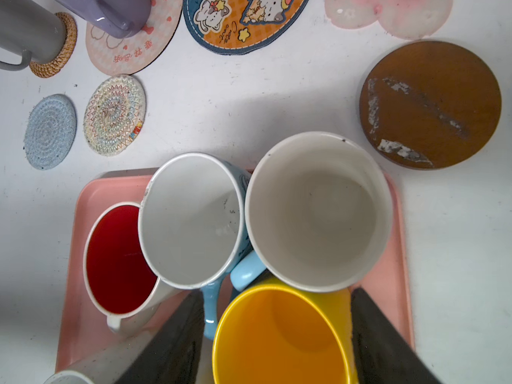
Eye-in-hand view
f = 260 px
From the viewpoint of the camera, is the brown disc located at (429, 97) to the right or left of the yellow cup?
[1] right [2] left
1
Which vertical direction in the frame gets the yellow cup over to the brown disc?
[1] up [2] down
1
